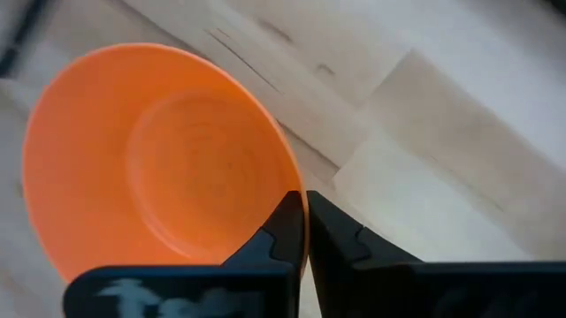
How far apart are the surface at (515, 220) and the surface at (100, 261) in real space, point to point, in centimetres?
Around 21.7 cm.

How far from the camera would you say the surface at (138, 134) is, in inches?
Around 5.6 in.

